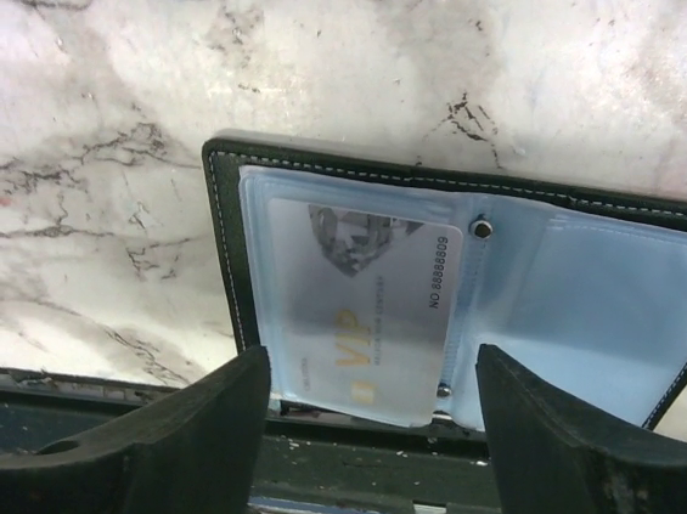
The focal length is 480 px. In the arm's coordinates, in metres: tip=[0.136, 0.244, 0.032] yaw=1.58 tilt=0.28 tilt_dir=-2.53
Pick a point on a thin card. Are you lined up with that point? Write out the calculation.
Thin card: pixel (366, 282)
Spot straight below the gripper: (381, 327)
Offset right in the picture: about -0.004 m
Offset up in the picture: about 0.018 m
Picture right, in the arm's axes = (cos(yaw), sin(yaw)) = (cos(1.58), sin(1.58)) = (-0.009, 1.000)
Picture up, in the arm's axes = (-sin(yaw), cos(yaw)) = (-1.000, -0.009)
Move = offset right * picture right + offset up * picture up = -0.004 * (-0.009, 1.000) + 0.018 * (-1.000, -0.009) = (-0.018, -0.004) m
Target = tip + move = (0.136, 0.244) + (-0.018, -0.004) = (0.118, 0.240) m
Length of the move = sqrt((-0.018)^2 + (-0.004)^2) = 0.018 m
Lined up (within 0.02 m)? 0.018 < 0.02, so yes
